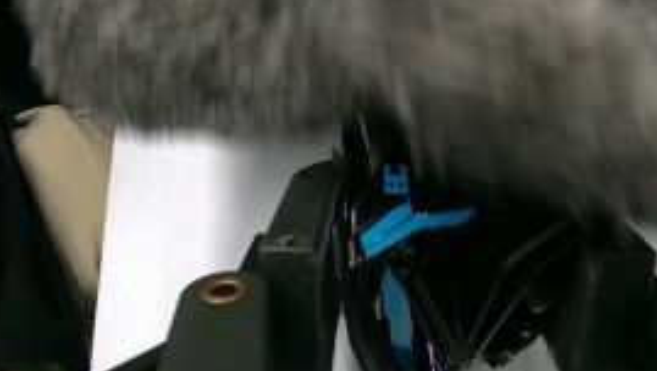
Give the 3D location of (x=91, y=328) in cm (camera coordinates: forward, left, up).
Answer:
(24.7, 10.3, -6.3)

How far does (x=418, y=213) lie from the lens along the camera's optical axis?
77mm

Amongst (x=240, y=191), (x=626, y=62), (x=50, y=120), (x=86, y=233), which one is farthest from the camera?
(x=50, y=120)

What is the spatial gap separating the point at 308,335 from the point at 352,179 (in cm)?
3.2

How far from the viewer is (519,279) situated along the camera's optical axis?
0.07 m

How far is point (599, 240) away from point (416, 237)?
0.083 feet

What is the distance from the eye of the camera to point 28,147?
0.30 metres

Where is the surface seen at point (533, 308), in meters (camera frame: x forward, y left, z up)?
(0.075, -0.030, -0.018)

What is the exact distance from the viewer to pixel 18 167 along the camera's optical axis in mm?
282

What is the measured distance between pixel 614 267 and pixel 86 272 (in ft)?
0.83

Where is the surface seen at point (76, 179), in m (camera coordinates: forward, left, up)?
(0.284, 0.127, 0.004)

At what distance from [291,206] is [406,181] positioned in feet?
0.06

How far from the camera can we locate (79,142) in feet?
0.97

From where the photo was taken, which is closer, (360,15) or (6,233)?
(360,15)

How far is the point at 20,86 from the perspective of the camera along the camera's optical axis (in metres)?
0.45

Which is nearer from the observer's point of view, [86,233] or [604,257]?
[604,257]

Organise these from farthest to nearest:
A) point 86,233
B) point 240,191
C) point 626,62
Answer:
point 86,233, point 240,191, point 626,62

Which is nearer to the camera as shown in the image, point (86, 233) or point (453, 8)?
point (453, 8)

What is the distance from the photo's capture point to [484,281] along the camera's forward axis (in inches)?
2.96

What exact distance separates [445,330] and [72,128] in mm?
280

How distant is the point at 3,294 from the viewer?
0.740 feet

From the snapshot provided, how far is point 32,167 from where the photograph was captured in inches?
11.42
